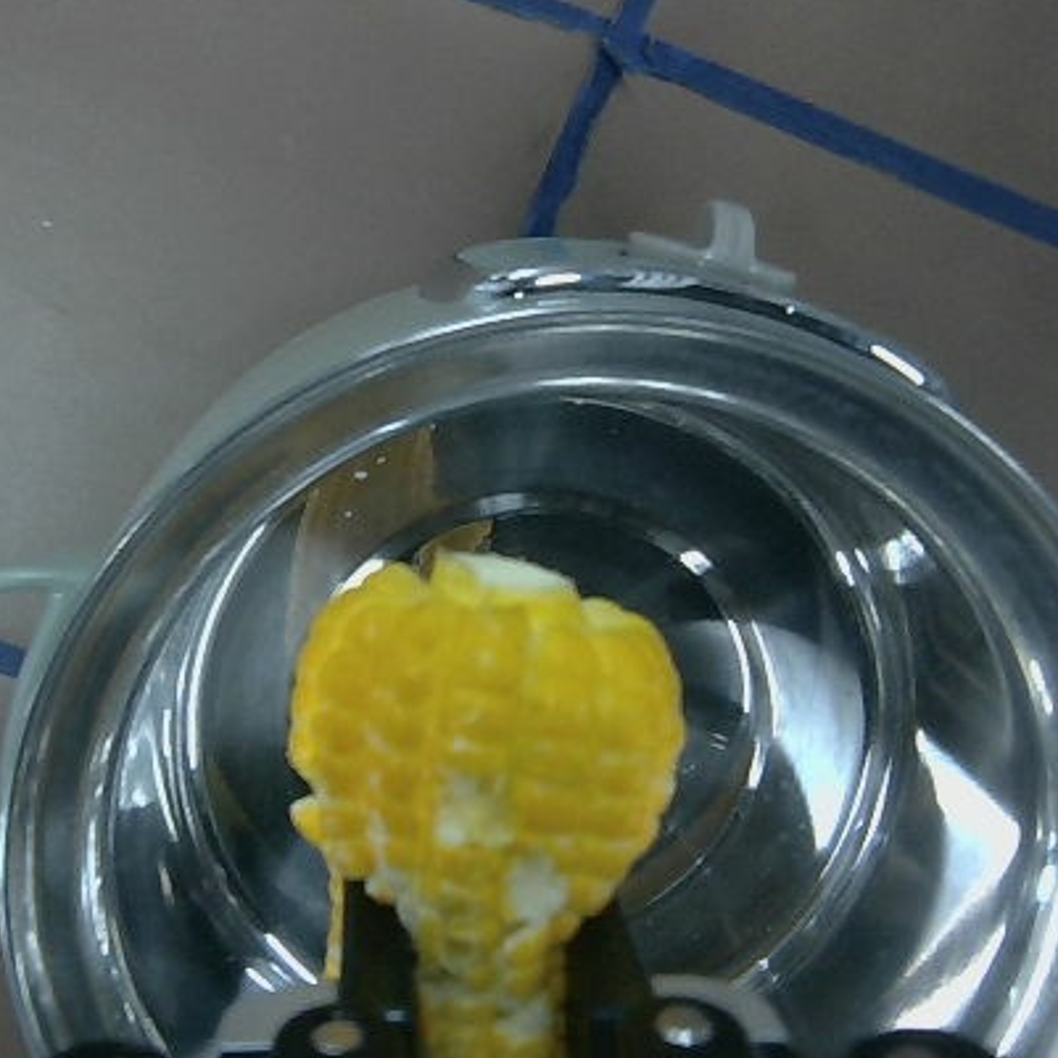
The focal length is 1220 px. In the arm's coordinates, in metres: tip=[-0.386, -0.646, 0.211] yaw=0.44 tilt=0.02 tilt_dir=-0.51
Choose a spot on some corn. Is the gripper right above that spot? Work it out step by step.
Corn: at (489, 732)
Going straight down, the gripper lands at: (412, 582)
Error right in the picture ≈ 0.001 m
Error up in the picture ≈ 0.034 m, after correcting for the viewing angle (in raw pixels, the point is below the landing spot)
Picture right, in the arm's axes = (cos(yaw), sin(yaw)) = (cos(0.44), sin(0.44)) = (0.905, 0.426)
Picture up, in the arm's axes = (-sin(yaw), cos(yaw)) = (-0.426, 0.905)
Move = error right * picture right + error up * picture up = 0.001 * (0.905, 0.426) + 0.034 * (-0.426, 0.905) = (-0.014, 0.031) m
New position = tip + move = (-0.386, -0.646) + (-0.014, 0.031) = (-0.400, -0.615) m
Length of the move = sqrt((-0.014)^2 + 0.031^2) = 0.034 m
Lined up (within 0.02 m)? 0.034 >= 0.02, so no
